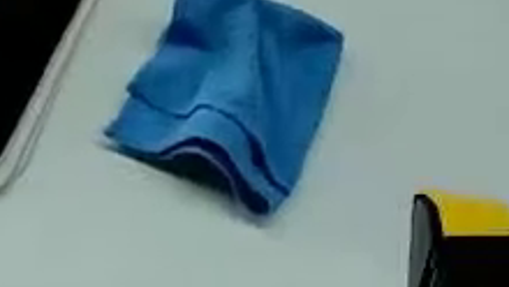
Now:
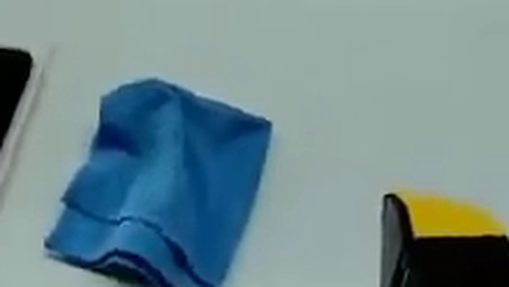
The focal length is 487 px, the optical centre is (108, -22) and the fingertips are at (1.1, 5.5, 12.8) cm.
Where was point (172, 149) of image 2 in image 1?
[247, 49]
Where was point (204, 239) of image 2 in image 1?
[276, 142]
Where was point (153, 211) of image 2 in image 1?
[233, 102]
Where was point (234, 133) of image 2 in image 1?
[305, 42]
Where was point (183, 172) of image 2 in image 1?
[258, 73]
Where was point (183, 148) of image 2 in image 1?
[257, 50]
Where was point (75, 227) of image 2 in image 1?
[138, 118]
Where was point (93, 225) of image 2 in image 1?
[159, 117]
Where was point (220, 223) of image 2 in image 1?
[290, 129]
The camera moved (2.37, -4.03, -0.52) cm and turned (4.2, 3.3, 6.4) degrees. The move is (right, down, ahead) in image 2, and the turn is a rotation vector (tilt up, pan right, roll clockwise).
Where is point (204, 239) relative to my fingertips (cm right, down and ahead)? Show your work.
Same point in image 1: (276, 142)
Lens distortion: too large to triangulate
Estimated depth ~ 18.7 cm
Right of the camera ~ 4.2 cm
Down from the camera ~ 11.3 cm
From the fingertips = (right, down, depth) - fingertips = (4.2, 11.3, 18.7) - (1.1, 5.5, 12.8) = (3.1, 5.8, 5.9) cm
Is that point where the fingertips would close? no
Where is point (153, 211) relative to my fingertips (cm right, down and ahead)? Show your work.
Same point in image 1: (233, 102)
Lens distortion: too large to triangulate
Estimated depth ~ 18.7 cm
Right of the camera ~ 1.9 cm
Down from the camera ~ 9.8 cm
From the fingertips = (right, down, depth) - fingertips = (1.9, 9.8, 18.7) - (1.1, 5.5, 12.8) = (0.8, 4.3, 5.9) cm
Is that point where the fingertips would close? no
